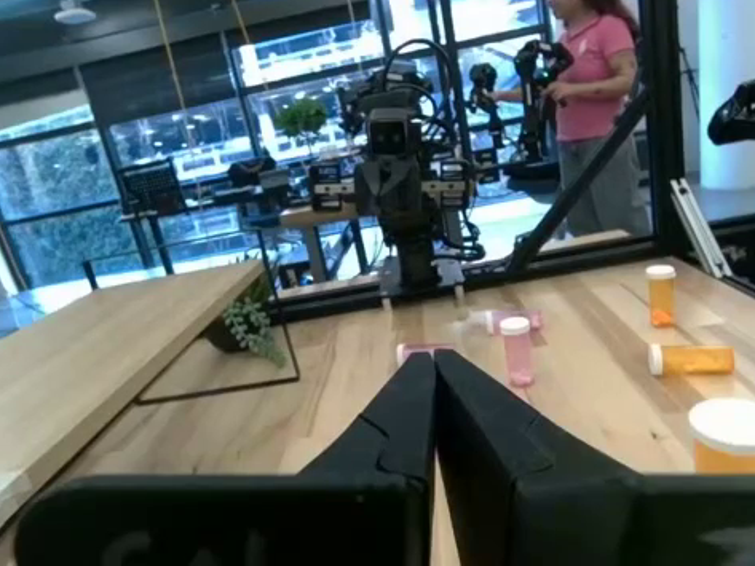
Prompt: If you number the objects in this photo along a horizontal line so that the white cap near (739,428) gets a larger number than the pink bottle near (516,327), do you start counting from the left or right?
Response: Left

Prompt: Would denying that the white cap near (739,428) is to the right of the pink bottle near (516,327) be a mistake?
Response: Yes

